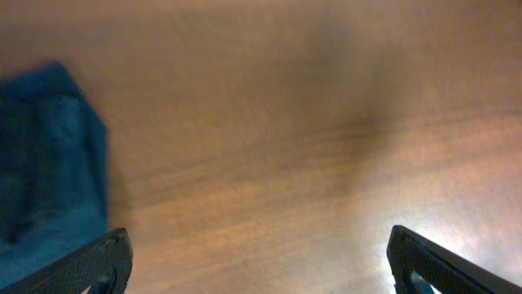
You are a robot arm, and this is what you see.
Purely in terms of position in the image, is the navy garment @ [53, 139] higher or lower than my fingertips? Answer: higher
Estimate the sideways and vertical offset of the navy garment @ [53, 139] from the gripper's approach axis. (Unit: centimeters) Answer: left by 23.1cm / down by 4.8cm
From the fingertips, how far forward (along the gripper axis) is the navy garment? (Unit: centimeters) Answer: 19.4cm
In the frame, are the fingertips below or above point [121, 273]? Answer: above
